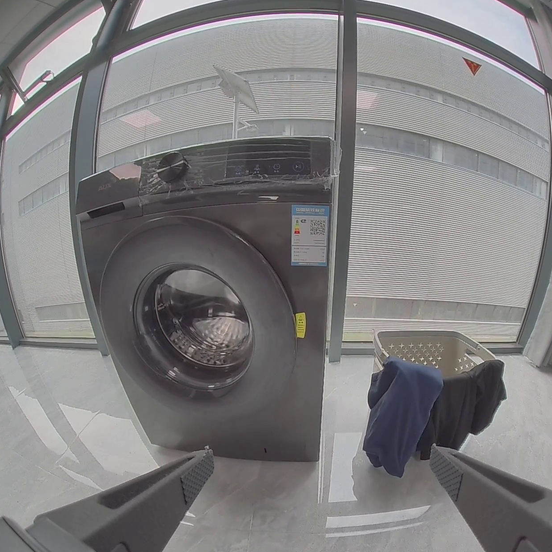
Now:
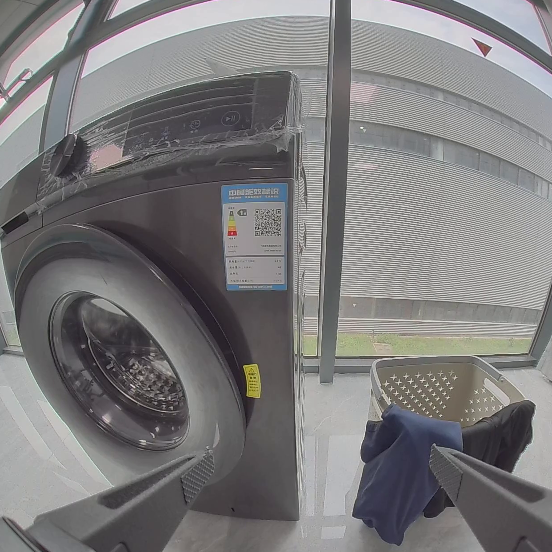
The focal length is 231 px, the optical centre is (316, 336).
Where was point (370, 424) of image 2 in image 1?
[373, 376]
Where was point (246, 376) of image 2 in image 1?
[297, 321]
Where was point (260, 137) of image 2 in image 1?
[316, 180]
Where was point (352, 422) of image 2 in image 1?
[357, 391]
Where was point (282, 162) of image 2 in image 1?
[327, 194]
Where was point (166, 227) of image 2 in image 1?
[255, 226]
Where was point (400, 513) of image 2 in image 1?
[400, 444]
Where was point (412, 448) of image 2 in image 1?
[406, 384]
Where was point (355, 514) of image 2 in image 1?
[365, 447]
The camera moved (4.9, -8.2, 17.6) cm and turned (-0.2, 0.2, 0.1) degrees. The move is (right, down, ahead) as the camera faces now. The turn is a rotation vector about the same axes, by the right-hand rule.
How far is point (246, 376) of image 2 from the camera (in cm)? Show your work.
Match in image 1: (297, 321)
Lens distortion: small
Corrected for the turn = (297, 321) rotated by (0.2, -0.2, -0.1) degrees = (296, 320)
Disparity in y = 320 - 376 = -56 px
Pixels from centre = 320 - 336 = -16 px
Depth = (focal length * move down - pixels from centre * move ahead) / disparity = (231 * (-8.2) - (-16) * 17.6) / (-56) = (-1894.2 - (-281.6)) / (-56) = -1612.6 / (-56) = 28.8 cm
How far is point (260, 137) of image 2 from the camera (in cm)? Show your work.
Match in image 1: (316, 180)
Lens distortion: too large to triangulate
Estimated depth ≈ 16.6 cm
